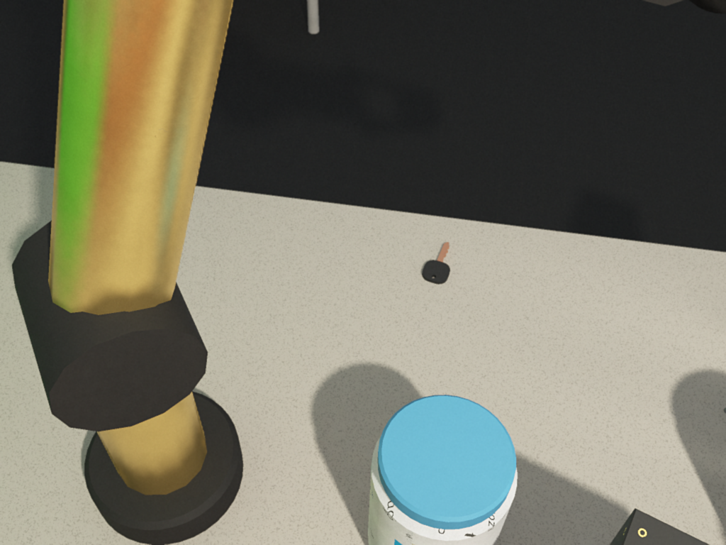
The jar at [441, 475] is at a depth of 45.2 centimetres.
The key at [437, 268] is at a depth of 70.9 centimetres.
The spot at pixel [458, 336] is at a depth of 66.9 centimetres.
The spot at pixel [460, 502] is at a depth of 44.2 centimetres.
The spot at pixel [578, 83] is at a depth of 202.2 centimetres.
